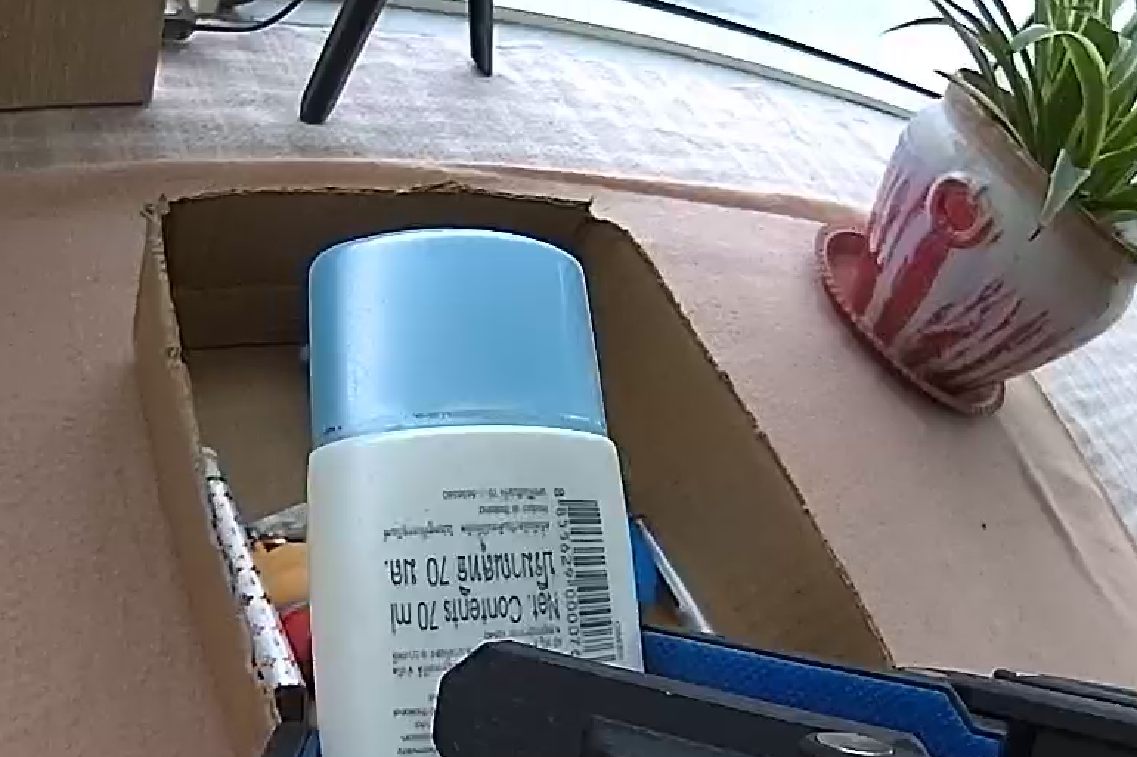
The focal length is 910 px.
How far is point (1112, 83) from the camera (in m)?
0.31
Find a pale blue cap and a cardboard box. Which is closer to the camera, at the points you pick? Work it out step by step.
Pale blue cap: at (427, 325), depth ≈ 11.8 cm
Cardboard box: at (222, 298), depth ≈ 28.0 cm
Compare the depths: 11.8 < 28.0
Closer: pale blue cap
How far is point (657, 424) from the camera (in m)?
0.31
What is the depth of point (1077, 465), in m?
0.52
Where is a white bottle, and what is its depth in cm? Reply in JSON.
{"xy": [468, 518], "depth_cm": 11.3}
